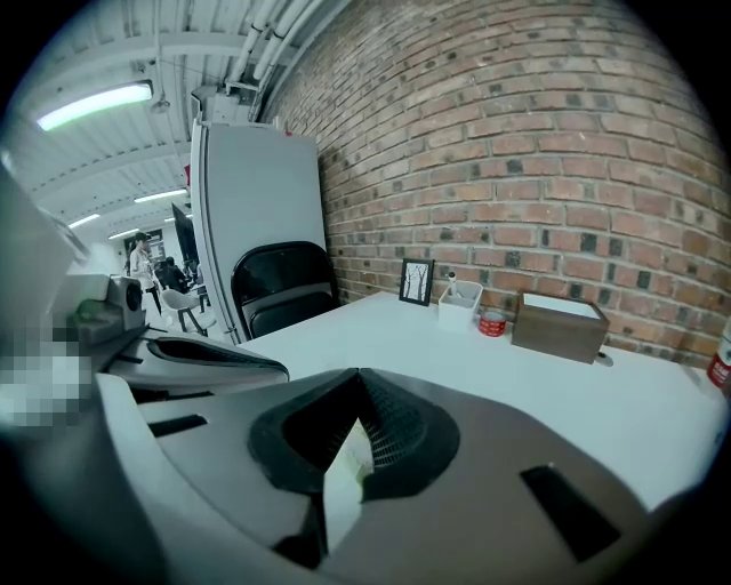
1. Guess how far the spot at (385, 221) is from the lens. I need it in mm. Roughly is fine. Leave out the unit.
623
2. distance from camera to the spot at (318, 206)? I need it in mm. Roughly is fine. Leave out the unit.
756
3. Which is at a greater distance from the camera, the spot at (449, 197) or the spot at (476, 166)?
spot at (449, 197)
